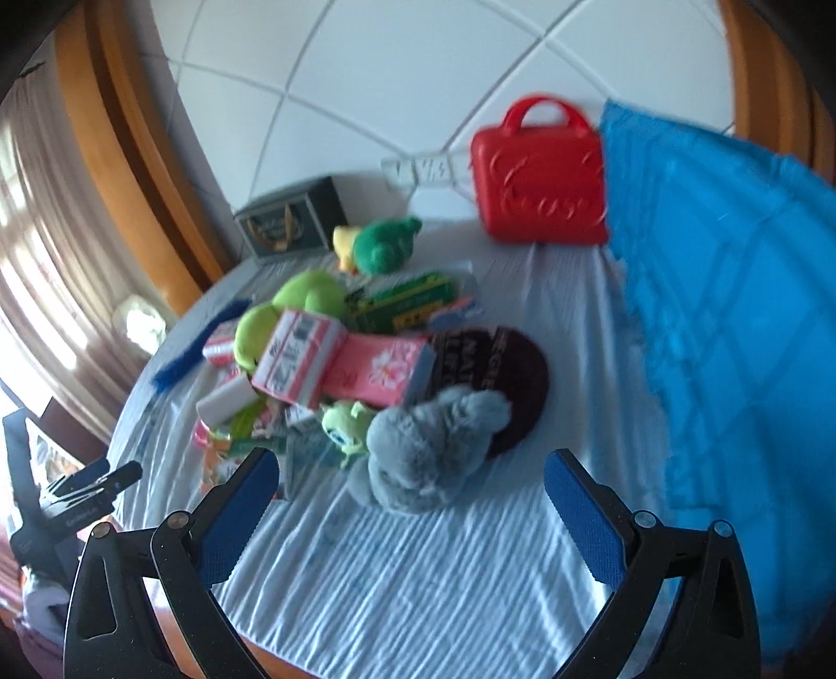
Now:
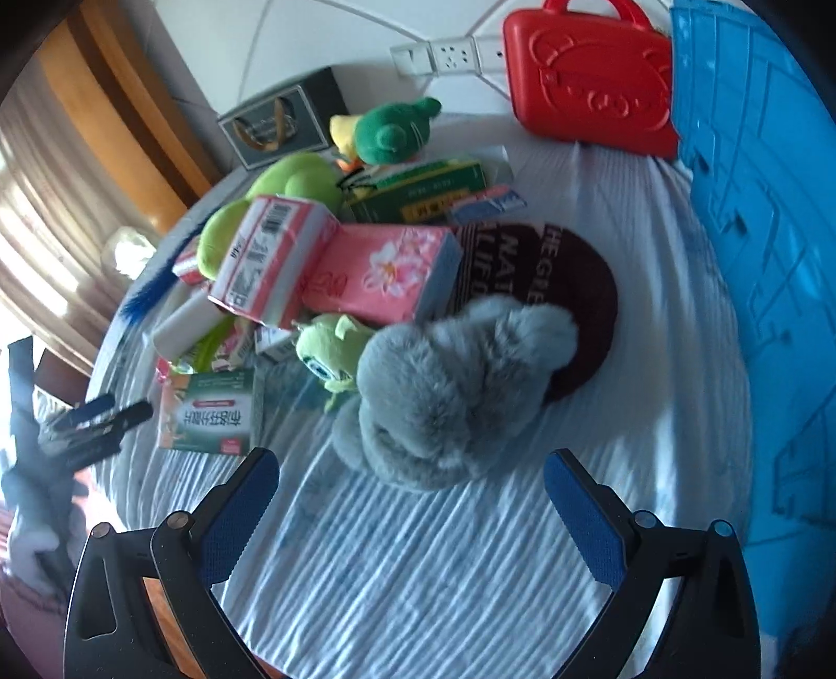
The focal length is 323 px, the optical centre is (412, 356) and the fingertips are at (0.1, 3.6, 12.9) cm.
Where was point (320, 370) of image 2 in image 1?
[339, 438]
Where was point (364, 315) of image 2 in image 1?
[370, 401]
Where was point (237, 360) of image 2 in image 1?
[272, 431]
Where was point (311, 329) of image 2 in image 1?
[333, 410]
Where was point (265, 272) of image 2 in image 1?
[298, 369]
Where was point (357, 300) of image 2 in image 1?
[364, 391]
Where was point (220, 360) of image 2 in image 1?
[258, 430]
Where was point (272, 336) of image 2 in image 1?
[299, 414]
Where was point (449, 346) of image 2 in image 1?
[423, 420]
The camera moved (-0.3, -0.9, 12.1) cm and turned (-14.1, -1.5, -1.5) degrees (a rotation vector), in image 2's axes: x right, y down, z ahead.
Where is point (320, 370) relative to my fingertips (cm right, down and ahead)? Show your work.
In image 1: (339, 438)
Lens distortion: too large to triangulate
Depth ≈ 25.0 cm
Right of the camera ≈ -7.3 cm
Down from the camera ≈ 1.1 cm
Offset = (right, down, depth) − fingertips = (-7.3, 1.1, 25.0) − (0.1, 3.6, 12.9) = (-7.4, -2.5, 12.1) cm
Is that point where the fingertips would close? no
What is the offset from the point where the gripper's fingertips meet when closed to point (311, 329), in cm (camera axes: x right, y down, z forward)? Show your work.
In image 1: (333, 410)
Lens distortion: small
Corrected for the turn = (333, 410) rotated by (14.1, 1.5, 1.5) degrees = (342, 328)
Parallax in x = 342 − 311 = 31 px
Pixels from centre = 342 − 412 = -70 px
Depth = (focal length × move right − pixels from centre × move ahead) / parallax = (323 × (-0.3) − (-70) × 12.1) / 31 = (-96.9 − (-847)) / 31 = 750.1 / 31 = 24.2 cm
Right of the camera ≈ -7.8 cm
Down from the camera ≈ -2.1 cm
Offset = (right, down, depth) − fingertips = (-7.8, -2.1, 24.2) − (0.1, 3.6, 12.9) = (-7.9, -5.7, 11.3) cm
Is that point where the fingertips would close? no
